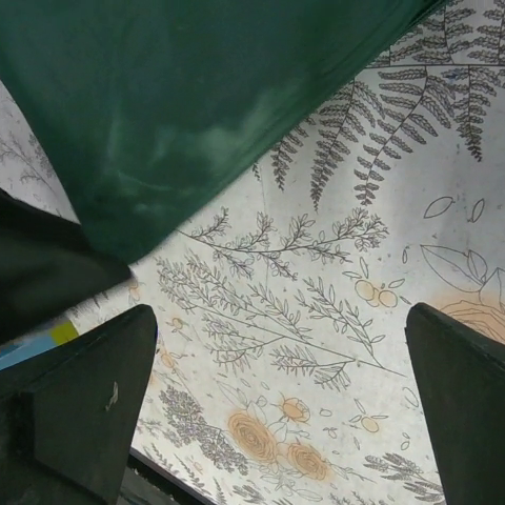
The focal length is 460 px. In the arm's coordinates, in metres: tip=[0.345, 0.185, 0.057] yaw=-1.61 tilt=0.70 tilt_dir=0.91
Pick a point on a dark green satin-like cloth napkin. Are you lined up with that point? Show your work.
Dark green satin-like cloth napkin: pixel (116, 83)
Going straight down, the gripper lands at: (354, 252)
Offset right in the image ≈ -0.124 m
Offset up in the image ≈ 0.059 m
Image right, in the arm's axes = (cos(yaw), sin(yaw)) = (cos(-1.61), sin(-1.61)) = (-0.039, -0.999)
Image up, in the arm's axes = (-sin(yaw), cos(yaw)) = (0.999, -0.039)
Move = offset right × image right + offset up × image up = -0.124 × (-0.039, -0.999) + 0.059 × (0.999, -0.039) = (0.064, 0.122) m
Target = tip + move = (0.345, 0.185) + (0.064, 0.122) = (0.409, 0.307) m
Length of the move = √(0.064² + 0.122²) = 0.138 m
Lined up (within 0.02 m)? 0.138 ≥ 0.02, so no
